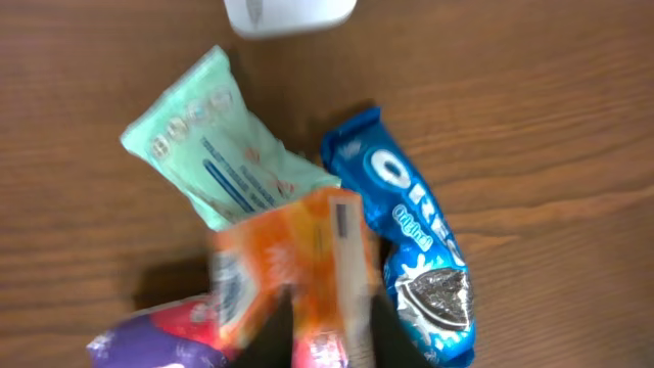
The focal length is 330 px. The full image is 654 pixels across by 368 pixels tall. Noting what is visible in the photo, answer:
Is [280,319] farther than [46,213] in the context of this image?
No

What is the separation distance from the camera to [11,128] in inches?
8.11

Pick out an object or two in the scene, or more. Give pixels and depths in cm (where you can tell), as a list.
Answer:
- green packet (208, 153): 18.7 cm
- blue Oreo pack (419, 255): 19.1 cm
- orange packet (295, 260)

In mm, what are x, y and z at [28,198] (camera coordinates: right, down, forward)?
(-187, 9, 203)

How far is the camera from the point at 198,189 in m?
0.185

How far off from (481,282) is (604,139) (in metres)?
0.158

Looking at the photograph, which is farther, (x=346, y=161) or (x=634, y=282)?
(x=634, y=282)

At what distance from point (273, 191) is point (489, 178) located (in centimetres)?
16.5

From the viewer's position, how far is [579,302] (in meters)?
0.248

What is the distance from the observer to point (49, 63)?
213 millimetres

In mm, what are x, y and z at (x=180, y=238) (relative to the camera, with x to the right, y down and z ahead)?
(-97, 35, 214)

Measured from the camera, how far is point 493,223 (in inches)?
9.65

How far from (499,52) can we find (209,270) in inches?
10.62

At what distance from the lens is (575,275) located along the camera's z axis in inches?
9.86

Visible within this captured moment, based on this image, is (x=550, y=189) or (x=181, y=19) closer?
(x=181, y=19)

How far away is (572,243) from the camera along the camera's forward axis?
25.3 cm

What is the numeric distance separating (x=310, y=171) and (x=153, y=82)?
0.125 meters

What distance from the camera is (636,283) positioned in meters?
0.257
